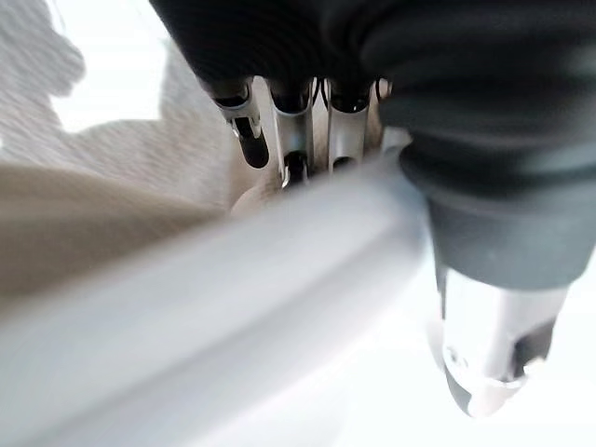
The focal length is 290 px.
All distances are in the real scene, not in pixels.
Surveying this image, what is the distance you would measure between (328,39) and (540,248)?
0.07 m

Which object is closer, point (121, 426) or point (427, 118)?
point (427, 118)

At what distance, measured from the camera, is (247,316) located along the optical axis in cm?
9.6

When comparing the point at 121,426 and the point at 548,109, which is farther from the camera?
the point at 121,426

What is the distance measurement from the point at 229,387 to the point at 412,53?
0.359ft

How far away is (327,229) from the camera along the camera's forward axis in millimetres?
99

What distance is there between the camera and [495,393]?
0.11 m

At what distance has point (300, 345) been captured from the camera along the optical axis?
10.6 centimetres

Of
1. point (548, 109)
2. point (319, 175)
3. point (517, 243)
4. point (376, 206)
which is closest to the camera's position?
point (548, 109)

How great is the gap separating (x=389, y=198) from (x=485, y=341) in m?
0.06

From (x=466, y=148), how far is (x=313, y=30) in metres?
0.04

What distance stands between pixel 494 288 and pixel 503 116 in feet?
0.16

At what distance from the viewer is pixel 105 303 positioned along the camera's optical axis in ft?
0.28

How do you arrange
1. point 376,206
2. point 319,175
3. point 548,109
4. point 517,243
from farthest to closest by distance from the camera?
point 319,175
point 376,206
point 517,243
point 548,109

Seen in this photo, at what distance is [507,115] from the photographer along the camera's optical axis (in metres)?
0.05

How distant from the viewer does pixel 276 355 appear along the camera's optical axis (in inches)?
4.12

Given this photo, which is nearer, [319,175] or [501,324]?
[501,324]

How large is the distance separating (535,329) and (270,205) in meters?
0.09

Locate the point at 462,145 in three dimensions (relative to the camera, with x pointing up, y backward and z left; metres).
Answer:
(0.020, -0.063, -0.034)

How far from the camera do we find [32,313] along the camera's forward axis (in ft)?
0.27

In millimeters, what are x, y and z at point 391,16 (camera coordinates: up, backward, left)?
(41, -53, -16)

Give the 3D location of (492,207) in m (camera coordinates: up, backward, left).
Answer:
(0.007, -0.065, -0.042)

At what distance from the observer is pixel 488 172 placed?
64mm
